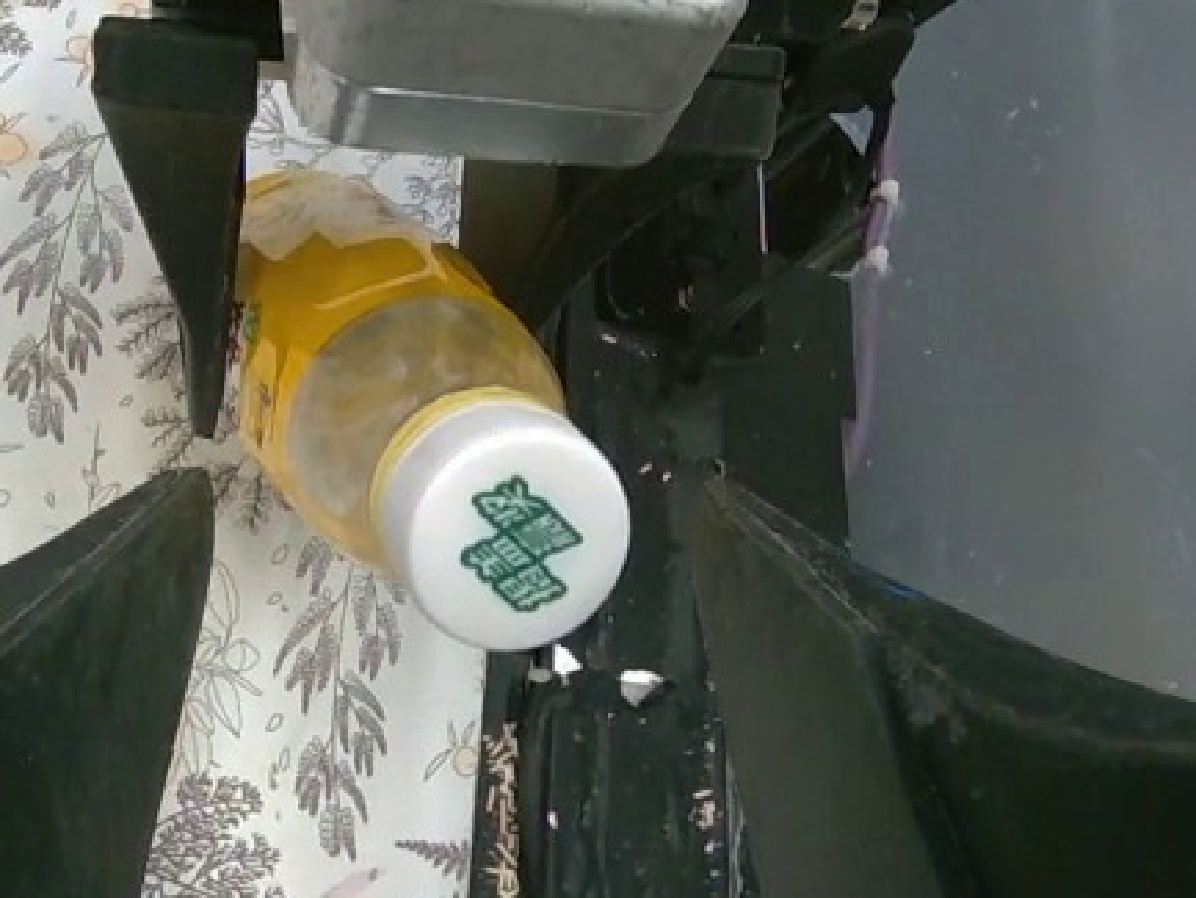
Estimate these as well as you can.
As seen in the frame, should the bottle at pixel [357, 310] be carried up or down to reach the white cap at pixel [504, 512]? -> Down
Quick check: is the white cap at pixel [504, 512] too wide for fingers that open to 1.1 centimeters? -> Yes
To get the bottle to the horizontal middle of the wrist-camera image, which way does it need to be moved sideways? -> Right
